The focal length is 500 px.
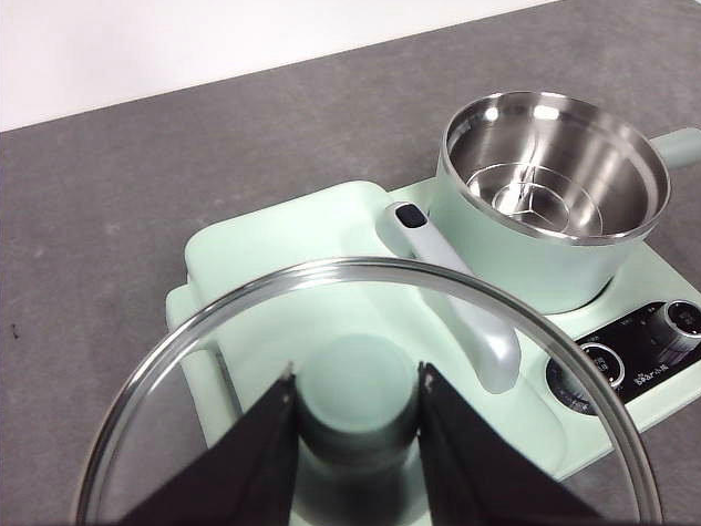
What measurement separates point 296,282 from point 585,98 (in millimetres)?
604

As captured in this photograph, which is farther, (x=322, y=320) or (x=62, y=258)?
(x=62, y=258)

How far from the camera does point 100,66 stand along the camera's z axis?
1.849 ft

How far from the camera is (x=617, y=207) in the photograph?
15.19 inches

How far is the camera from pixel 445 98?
63.9 centimetres

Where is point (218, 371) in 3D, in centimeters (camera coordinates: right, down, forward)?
(-8.3, 6.9, 32.0)

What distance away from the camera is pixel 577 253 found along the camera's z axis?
12.43 inches

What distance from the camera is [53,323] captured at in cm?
41.6

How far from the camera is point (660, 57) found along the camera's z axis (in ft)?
2.375

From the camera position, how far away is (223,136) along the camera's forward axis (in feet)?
1.881

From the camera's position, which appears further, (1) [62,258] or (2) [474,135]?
(1) [62,258]

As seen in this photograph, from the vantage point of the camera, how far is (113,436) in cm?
15.2

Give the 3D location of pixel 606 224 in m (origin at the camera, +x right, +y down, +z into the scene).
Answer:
(0.199, -0.030, 0.390)

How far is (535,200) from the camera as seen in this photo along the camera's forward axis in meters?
0.414

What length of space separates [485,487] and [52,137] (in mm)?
622

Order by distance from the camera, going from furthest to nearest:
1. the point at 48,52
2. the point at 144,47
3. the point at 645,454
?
the point at 144,47 → the point at 48,52 → the point at 645,454

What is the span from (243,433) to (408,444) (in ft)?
0.130

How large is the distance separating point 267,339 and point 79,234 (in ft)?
0.873

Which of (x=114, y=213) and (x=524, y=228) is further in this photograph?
(x=114, y=213)

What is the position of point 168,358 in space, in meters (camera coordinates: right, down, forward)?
(-0.060, 0.032, 0.169)

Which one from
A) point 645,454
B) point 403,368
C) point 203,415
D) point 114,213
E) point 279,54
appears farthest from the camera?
point 279,54

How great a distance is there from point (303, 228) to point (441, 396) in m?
0.283

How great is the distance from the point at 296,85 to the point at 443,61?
20.9 centimetres
